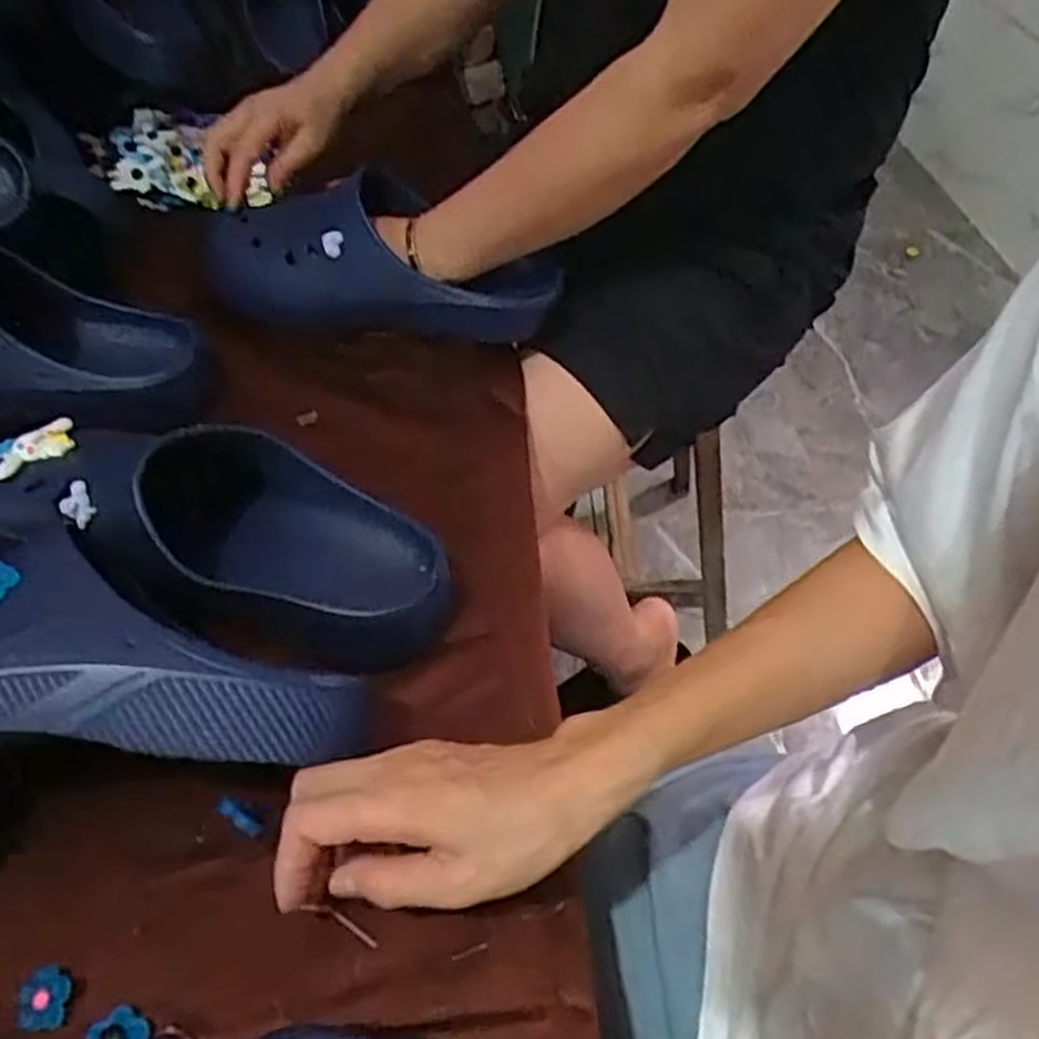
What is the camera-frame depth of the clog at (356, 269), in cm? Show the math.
Edges: (205, 244), (563, 274)
Real size across the view ≈ 27.8 cm
Size in pixels = √((563 - 205)² + (274 - 244)²) = 359 px
Focal length ≈ 890 px
Distance from the camera = focal length · real size / size in pixels = 890 · 27.8 / 359 = 68.9 cm
